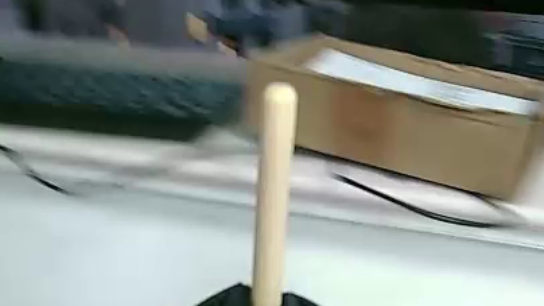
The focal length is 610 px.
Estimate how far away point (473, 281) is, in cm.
40.4
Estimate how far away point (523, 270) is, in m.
0.392
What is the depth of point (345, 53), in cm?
44.7
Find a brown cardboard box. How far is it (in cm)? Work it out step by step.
Position in the image: (431, 123)
Edge pixels: (249, 83), (543, 144)
Size in pixels = √((543 − 249)² + (144 − 83)²) = 300 px
True size ≈ 17.9 cm
Distance from the camera = focal length × true size / size in pixels = 610 × 17.9 / 300 = 36.4 cm
